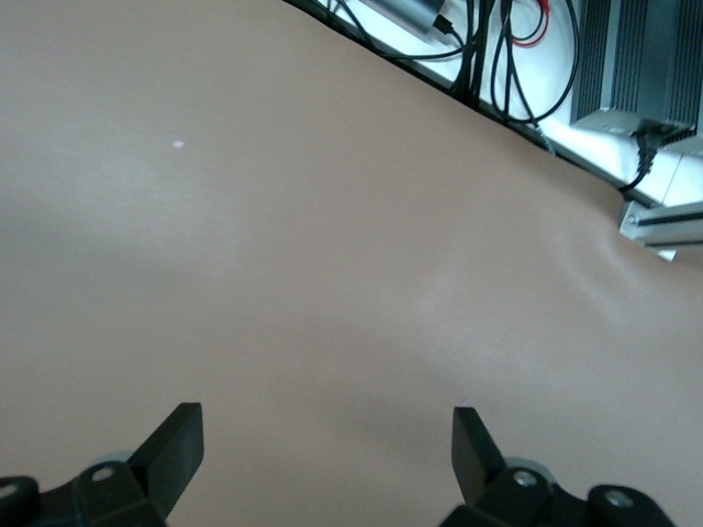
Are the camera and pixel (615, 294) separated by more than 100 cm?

no

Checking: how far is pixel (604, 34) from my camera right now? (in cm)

46.1 cm

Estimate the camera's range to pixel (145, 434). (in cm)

41.4 cm

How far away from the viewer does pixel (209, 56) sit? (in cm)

42.6 cm

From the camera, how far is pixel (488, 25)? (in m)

0.476 m

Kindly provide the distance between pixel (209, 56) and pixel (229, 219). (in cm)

16.5 cm

